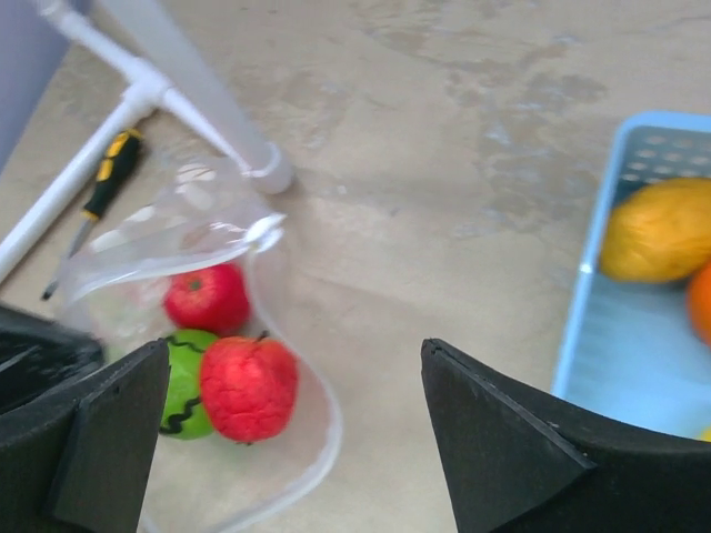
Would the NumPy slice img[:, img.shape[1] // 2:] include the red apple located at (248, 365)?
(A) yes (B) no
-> (B)
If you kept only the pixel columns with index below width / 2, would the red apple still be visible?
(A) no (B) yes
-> (B)
